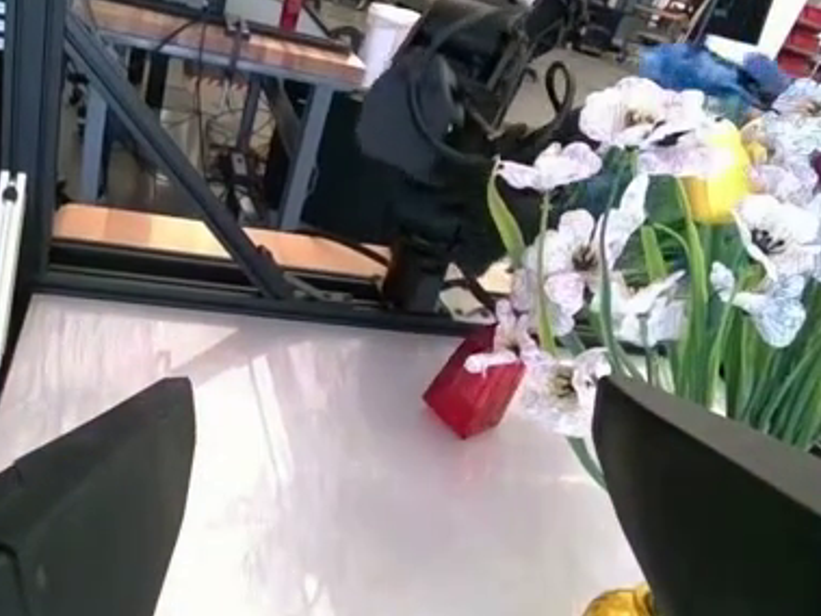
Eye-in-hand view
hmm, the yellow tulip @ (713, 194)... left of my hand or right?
right

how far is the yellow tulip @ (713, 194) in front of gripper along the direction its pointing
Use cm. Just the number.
15.9

